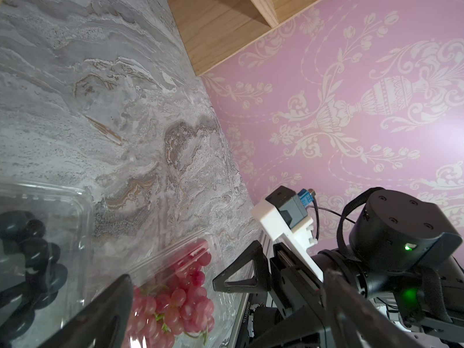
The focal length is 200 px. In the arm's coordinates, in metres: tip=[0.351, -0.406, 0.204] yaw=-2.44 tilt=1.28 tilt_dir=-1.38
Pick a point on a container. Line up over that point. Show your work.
Container: at (51, 212)
Where the gripper would land: (56, 285)
Gap right in the picture ≈ -0.026 m
Gap up in the picture ≈ 0.059 m
Picture right, in the arm's axes = (cos(yaw), sin(yaw)) = (cos(-2.44), sin(-2.44)) = (-0.764, -0.645)
Picture up, in the arm's axes = (-sin(yaw), cos(yaw)) = (0.645, -0.764)
Move = gap right · picture right + gap up · picture up = -0.026 · (-0.764, -0.645) + 0.059 · (0.645, -0.764) = (0.058, -0.028) m
New position = tip + move = (0.351, -0.406) + (0.058, -0.028) = (0.409, -0.434) m
Length of the move = √(0.058² + (-0.028)²) = 0.064 m
Lined up before moving (within 0.02 m)? 0.064 ≥ 0.02, so no
